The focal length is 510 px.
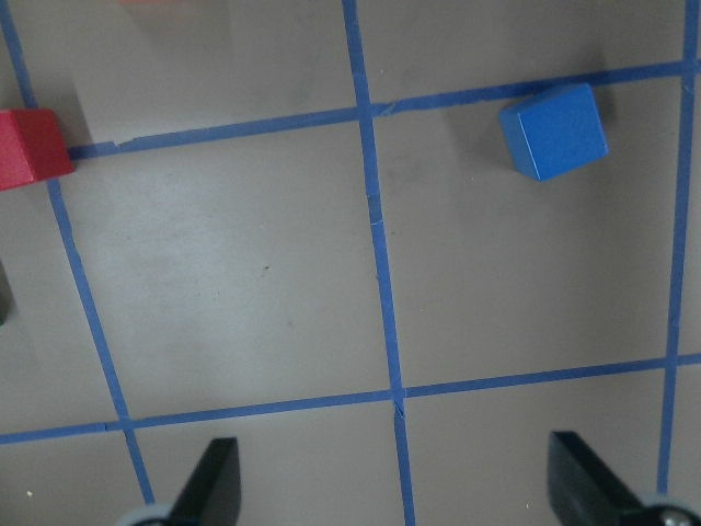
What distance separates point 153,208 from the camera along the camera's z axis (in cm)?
40.1

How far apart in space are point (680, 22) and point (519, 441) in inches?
14.25

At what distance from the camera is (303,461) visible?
1.548 ft

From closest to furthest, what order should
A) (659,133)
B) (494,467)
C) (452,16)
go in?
1. (452,16)
2. (659,133)
3. (494,467)

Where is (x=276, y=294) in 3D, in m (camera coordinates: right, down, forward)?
(-0.067, 0.029, 0.422)

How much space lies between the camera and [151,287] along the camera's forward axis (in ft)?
1.379

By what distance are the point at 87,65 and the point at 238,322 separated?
0.744ft

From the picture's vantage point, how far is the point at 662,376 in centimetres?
44.4

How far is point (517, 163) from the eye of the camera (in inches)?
14.90

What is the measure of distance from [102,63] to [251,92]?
0.361ft

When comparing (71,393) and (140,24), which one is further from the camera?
(71,393)

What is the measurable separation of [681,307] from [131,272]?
0.460m

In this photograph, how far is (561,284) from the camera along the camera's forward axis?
0.419 metres

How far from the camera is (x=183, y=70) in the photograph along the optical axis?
14.57 inches

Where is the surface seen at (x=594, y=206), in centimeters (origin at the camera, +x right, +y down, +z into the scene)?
(18.7, -4.2, 39.9)

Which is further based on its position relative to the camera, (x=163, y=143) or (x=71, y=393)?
(x=71, y=393)

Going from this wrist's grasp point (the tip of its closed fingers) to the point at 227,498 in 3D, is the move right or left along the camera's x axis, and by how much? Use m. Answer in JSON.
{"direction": "left", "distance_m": 0.045}

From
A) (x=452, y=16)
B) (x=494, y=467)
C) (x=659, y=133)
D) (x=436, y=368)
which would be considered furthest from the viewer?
(x=494, y=467)

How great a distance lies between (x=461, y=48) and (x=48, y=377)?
440mm

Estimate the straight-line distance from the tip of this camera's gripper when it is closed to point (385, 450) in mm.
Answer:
330

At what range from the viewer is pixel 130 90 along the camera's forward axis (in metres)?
0.374

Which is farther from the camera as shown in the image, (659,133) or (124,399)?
(124,399)

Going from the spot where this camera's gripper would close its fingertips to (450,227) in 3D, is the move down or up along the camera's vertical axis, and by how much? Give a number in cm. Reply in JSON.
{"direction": "up", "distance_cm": 8.6}

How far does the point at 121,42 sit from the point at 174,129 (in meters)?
0.070

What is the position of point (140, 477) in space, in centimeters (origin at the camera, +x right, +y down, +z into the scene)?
(-20.5, 20.6, 47.7)

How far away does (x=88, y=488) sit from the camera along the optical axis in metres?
0.481

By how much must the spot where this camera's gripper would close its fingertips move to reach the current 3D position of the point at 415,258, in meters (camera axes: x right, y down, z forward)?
(0.037, -0.061, 0.253)
